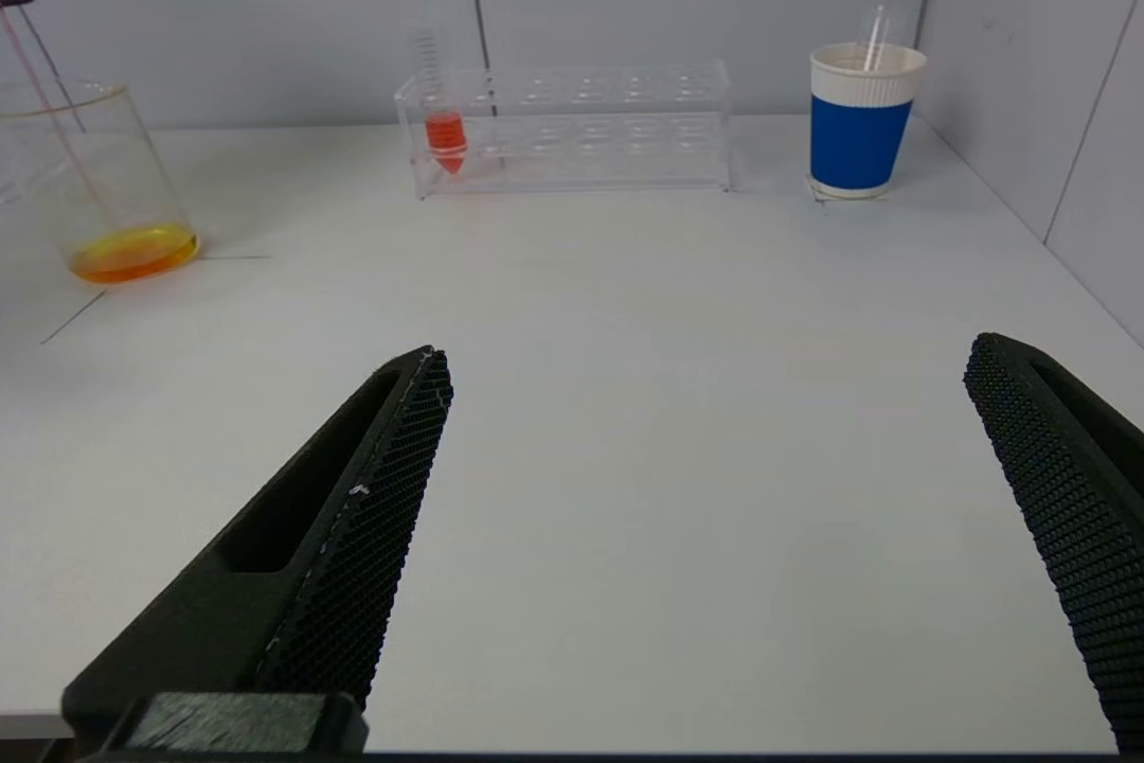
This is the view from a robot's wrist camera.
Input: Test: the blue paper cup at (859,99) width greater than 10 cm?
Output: No
